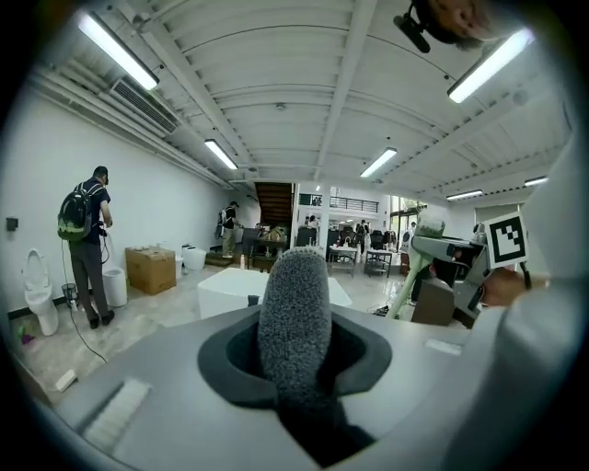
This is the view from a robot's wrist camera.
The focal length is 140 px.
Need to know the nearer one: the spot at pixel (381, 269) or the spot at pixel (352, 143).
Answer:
That would be the spot at pixel (352, 143).
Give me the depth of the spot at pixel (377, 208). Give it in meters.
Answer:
The camera is 4.53 meters from the spot at pixel (377, 208).
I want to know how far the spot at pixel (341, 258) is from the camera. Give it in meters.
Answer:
Roughly 4.14 meters.
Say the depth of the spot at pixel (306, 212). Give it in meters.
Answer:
4.75 meters or so.
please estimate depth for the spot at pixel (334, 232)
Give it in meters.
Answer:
The depth is 4.03 meters.
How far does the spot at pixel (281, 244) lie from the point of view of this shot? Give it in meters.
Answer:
Roughly 3.71 meters from the viewpoint.
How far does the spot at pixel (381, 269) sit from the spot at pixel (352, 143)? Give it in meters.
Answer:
Estimated: 3.47 meters.
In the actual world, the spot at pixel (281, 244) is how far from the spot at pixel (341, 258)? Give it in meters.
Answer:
Looks like 1.93 meters.
